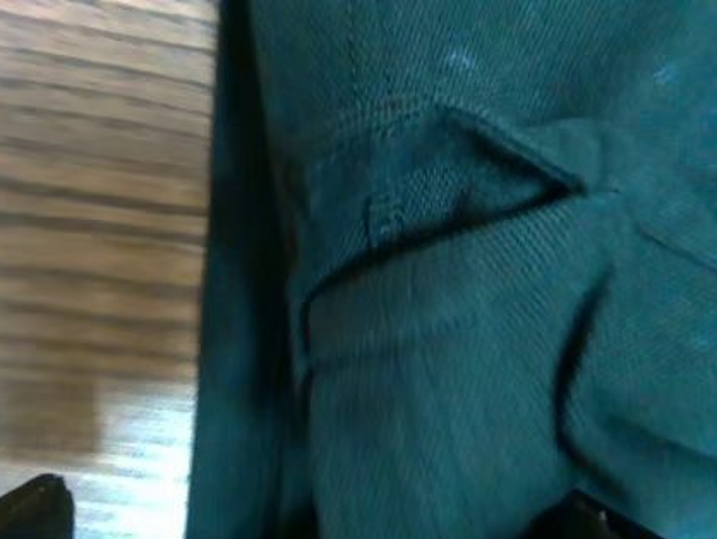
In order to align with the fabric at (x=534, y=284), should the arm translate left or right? Right
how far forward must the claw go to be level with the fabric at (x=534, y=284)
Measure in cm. ~1.8 cm
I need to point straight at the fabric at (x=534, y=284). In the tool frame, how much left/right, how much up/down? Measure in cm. Right by 3.9 cm; up by 3.4 cm
